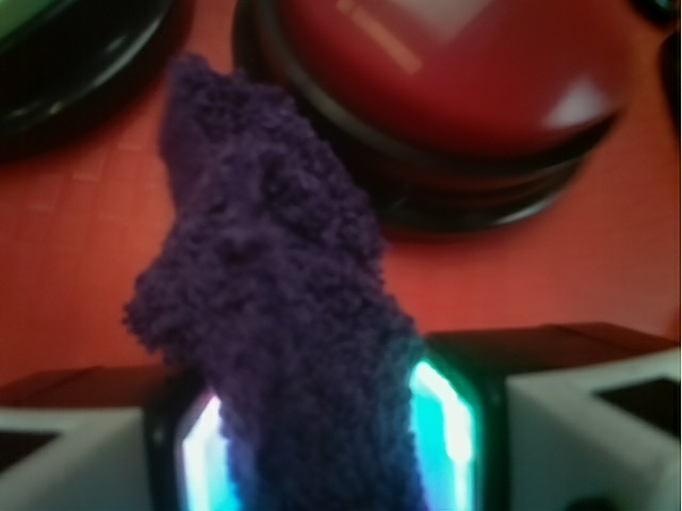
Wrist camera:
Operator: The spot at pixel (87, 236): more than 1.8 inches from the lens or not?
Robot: yes
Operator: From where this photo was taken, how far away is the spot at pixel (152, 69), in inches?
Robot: 3.7 inches
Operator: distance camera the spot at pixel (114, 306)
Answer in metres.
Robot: 0.083 metres
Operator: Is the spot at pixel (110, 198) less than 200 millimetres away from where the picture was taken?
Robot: yes
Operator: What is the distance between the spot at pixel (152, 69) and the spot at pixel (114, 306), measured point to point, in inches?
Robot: 2.6 inches
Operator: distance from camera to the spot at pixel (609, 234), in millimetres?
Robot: 96 millimetres
